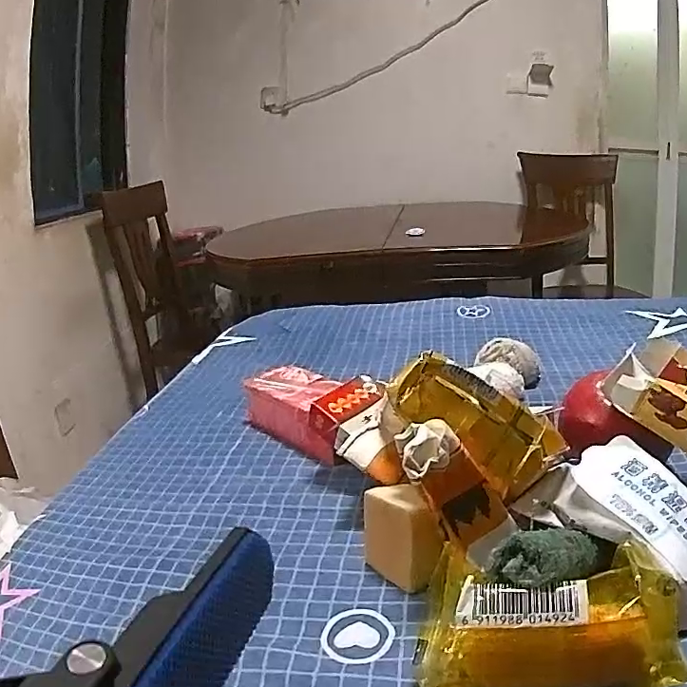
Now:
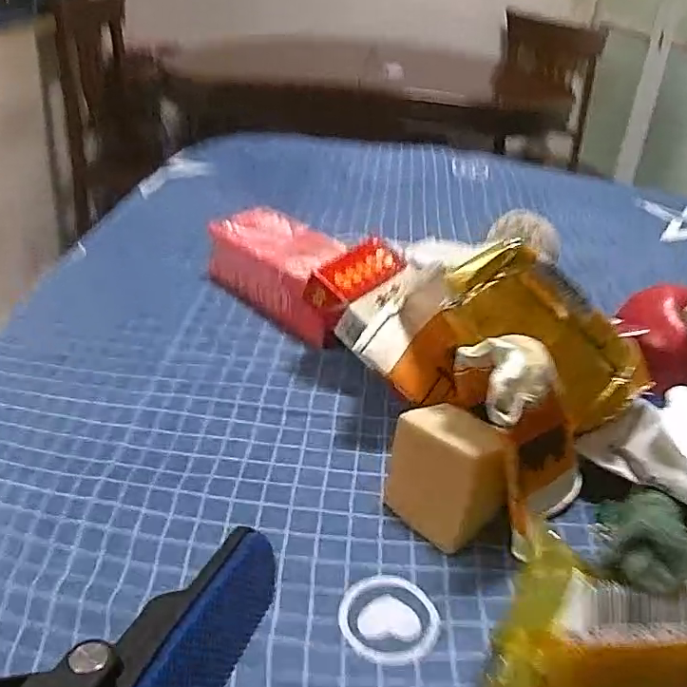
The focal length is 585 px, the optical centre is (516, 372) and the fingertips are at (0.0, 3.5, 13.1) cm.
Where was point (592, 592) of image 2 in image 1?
[483, 592]
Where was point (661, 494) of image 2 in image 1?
[578, 532]
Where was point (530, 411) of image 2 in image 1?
[440, 471]
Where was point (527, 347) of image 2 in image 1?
[435, 425]
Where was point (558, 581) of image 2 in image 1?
[458, 587]
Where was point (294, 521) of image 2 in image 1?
[297, 578]
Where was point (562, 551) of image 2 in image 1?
[465, 567]
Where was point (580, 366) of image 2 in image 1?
[496, 439]
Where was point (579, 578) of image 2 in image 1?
[472, 582]
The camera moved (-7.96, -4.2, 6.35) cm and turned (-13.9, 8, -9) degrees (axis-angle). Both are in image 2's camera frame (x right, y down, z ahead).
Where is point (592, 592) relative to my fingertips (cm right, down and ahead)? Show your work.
Same point in image 1: (483, 592)
Lens distortion: small
With the camera's turn undone = (483, 592) rotated by (13.9, -8, 9) degrees = (382, 430)
Disparity in x = 382 - 592 = -210 px
Pixels from centre = 382 - 516 = -134 px
Depth = (focal length * move right - pixels from centre * move ahead) / disparity = (585 * (-7.96) - (-134) * 6.35) / (-210) = (-4656.6 - (-850.9)) / (-210) = -3805.7 / (-210) = 18.1 cm
Right of the camera ≈ 2.5 cm
Down from the camera ≈ 7.2 cm
Offset = (right, down, depth) - fingertips = (2.5, 7.2, 18.1) - (0.0, 3.5, 13.1) = (2.5, 3.7, 5.0) cm
Would the fingertips close on that exact spot? no
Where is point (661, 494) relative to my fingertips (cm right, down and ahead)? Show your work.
Same point in image 1: (578, 532)
Lens distortion: small
With the camera's turn undone = (578, 532) rotated by (13.9, -8, 9) degrees = (481, 387)
Disparity in x = 481 - 661 = -180 px
Pixels from centre = 481 - 516 = -35 px
Depth = (focal length * move right - pixels from centre * move ahead) / disparity = (585 * (-7.96) - (-35) * 6.35) / (-180) = (-4656.6 - (-222.25)) / (-180) = -4434.35 / (-180) = 24.6 cm
Right of the camera ≈ 6.4 cm
Down from the camera ≈ 5.3 cm
Offset = (right, down, depth) - fingertips = (6.4, 5.3, 24.6) - (0.0, 3.5, 13.1) = (6.4, 1.8, 11.5) cm
Would the fingertips close on that exact spot? no
